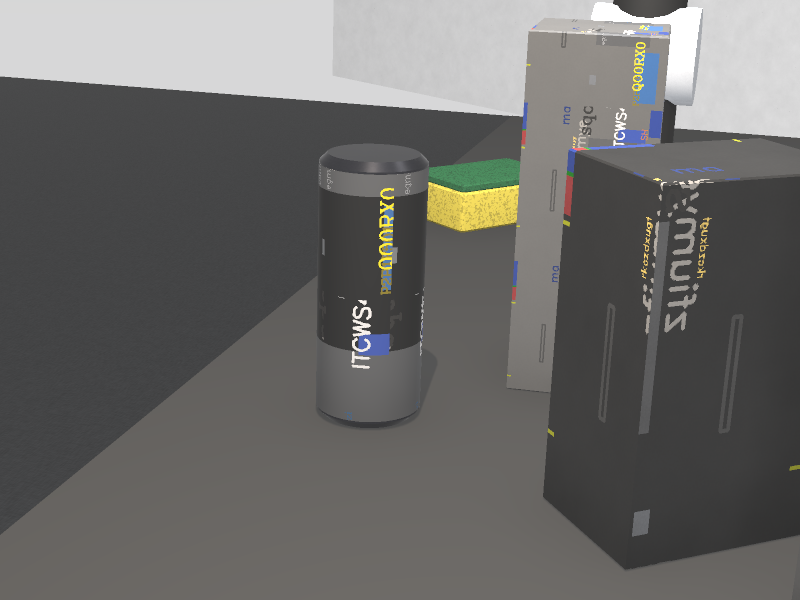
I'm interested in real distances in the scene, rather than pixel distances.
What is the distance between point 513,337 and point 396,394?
0.085 m

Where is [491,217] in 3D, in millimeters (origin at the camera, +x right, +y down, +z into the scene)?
(73, -66, 1006)

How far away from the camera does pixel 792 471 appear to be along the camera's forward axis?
0.522 meters

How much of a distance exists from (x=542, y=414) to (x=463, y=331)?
13.0cm

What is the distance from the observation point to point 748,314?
48.8cm

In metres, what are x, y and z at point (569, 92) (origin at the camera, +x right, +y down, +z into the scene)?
(0.084, -0.103, 0.630)

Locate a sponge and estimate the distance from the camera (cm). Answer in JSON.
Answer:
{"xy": [474, 195], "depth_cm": 98.9}

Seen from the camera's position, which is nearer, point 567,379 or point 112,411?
point 567,379

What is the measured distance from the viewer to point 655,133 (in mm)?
627

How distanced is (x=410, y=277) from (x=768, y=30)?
13.287 feet

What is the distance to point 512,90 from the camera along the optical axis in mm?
5329

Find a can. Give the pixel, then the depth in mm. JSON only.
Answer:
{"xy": [370, 283], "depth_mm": 601}

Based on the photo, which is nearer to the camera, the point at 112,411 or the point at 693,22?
the point at 693,22

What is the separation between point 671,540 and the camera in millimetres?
507

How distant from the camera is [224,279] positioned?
116.90 inches

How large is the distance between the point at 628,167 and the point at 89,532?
262 millimetres

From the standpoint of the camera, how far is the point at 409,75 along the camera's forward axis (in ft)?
19.072

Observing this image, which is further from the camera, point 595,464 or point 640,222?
point 595,464

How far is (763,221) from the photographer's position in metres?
0.477
